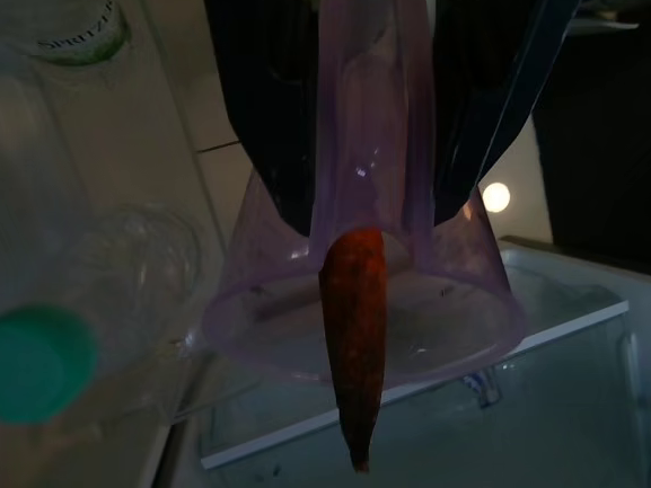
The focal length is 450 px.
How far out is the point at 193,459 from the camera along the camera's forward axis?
15.04 inches

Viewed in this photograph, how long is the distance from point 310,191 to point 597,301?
490 mm

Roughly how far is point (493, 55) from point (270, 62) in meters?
0.033

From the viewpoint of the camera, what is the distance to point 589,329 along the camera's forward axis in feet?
1.505

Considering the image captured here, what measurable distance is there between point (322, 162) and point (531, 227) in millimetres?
739

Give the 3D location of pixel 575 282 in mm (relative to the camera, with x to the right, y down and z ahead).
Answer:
(298, 46, 525)

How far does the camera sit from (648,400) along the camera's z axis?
1.534ft

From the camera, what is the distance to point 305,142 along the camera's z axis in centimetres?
7.4

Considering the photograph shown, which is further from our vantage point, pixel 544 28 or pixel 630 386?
pixel 630 386

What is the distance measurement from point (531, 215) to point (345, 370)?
71.5 cm

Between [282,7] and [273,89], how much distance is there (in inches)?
0.43

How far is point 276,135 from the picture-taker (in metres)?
0.072

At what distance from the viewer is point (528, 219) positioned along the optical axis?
2.407 feet

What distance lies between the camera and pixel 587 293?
49.2cm

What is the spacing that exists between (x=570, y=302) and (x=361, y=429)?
1.502 feet

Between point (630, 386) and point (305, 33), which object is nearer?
point (305, 33)

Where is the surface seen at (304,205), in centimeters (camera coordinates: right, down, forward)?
(-0.4, -0.7, 8.9)

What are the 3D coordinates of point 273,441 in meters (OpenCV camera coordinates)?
(-0.049, 0.185, 0.415)

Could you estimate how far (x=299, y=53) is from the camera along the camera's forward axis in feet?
0.222

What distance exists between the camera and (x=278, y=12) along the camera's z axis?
64 mm
